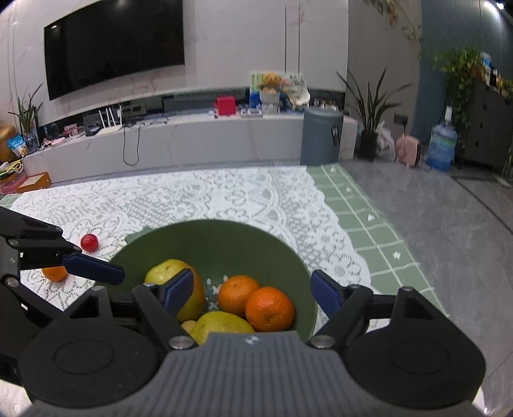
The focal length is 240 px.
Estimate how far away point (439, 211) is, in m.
1.162
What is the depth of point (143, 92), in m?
1.500
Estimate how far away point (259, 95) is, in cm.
158.3
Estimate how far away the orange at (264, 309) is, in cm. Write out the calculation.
Physical size ≈ 4.4 cm
Edges: (245, 309), (294, 309)
Apparent size = 294 - 245 = 49 px
Depth = focal length * physical size / apparent size = 240 * 4.4 / 49 = 21.6 cm
